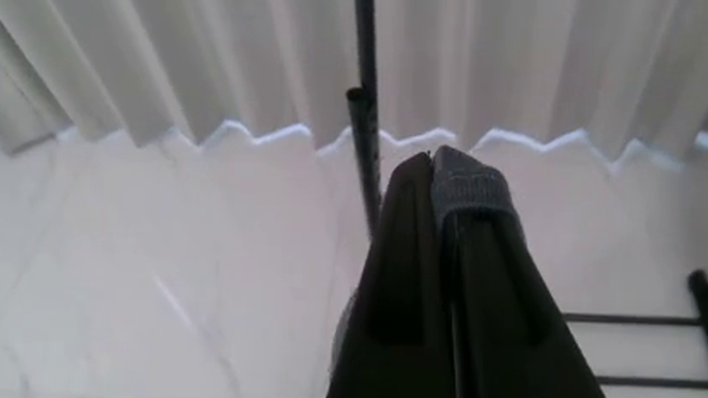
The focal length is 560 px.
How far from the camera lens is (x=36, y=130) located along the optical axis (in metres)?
1.695

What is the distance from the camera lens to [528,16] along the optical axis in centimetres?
125.5

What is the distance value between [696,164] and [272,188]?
3.835 ft

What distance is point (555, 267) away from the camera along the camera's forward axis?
1.319 metres

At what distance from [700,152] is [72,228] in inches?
67.86

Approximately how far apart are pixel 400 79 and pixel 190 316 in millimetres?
780

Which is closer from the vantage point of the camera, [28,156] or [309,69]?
[309,69]

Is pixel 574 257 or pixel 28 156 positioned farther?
pixel 28 156

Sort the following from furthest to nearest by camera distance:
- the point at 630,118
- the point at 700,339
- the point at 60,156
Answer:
the point at 60,156 > the point at 630,118 > the point at 700,339

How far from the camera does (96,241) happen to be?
4.857 feet

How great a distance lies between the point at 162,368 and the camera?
1256mm

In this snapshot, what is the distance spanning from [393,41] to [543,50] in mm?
365

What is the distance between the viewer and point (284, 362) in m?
1.241

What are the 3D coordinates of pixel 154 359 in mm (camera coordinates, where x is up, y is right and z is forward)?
(-360, -444, 1269)

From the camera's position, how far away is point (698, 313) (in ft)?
3.959

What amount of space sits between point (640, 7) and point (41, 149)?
167.9 centimetres

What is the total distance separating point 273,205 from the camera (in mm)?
1509

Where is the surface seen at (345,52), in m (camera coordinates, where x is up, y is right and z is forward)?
(0.384, -0.020, 1.449)

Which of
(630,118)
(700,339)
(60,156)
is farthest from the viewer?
(60,156)

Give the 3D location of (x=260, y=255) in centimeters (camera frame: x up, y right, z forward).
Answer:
(-14.3, -23.4, 141.8)

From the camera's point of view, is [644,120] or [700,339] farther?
[644,120]

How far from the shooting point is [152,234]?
148.1cm

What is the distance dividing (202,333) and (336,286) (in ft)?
1.074
